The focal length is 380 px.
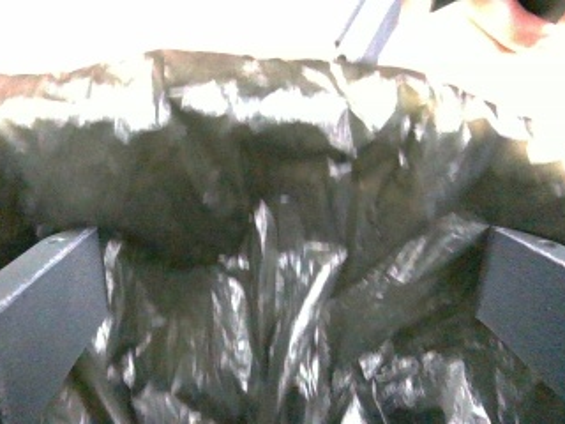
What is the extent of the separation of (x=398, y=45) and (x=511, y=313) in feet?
0.975

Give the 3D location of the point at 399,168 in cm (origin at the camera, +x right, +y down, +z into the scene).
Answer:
(2.5, -0.9, 8.4)

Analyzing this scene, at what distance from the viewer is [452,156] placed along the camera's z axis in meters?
0.082

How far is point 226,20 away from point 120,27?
0.092 metres

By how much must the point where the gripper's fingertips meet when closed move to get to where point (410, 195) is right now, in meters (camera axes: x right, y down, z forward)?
(0.026, -0.011, -0.028)

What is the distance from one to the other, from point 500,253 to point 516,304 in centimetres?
1.1

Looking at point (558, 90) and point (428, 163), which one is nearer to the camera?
point (428, 163)

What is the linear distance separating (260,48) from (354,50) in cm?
7.8

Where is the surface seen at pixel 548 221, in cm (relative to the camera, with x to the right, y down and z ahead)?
(5.7, 0.2, 8.7)

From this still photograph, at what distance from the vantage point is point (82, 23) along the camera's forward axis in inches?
12.58

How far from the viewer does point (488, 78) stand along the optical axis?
0.327 meters

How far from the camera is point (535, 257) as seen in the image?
0.081m

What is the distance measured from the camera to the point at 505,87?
326 mm

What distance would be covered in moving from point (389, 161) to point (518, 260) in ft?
0.114

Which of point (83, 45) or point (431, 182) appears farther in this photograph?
point (83, 45)

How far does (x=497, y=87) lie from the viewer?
325 millimetres

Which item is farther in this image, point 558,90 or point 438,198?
point 558,90

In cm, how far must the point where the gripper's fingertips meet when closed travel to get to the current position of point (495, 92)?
29.1

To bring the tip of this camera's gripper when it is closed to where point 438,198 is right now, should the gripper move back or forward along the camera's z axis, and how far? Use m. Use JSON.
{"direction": "back", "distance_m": 0.028}

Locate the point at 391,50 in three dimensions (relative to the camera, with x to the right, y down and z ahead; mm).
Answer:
(91, -136, 329)

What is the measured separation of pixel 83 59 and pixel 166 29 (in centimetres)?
7.4

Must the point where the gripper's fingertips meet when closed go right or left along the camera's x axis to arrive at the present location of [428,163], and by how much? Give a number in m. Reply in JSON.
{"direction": "right", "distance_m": 0.029}

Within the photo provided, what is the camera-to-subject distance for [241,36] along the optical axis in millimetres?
326

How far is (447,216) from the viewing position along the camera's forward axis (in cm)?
9.1

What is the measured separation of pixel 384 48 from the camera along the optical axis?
329 millimetres
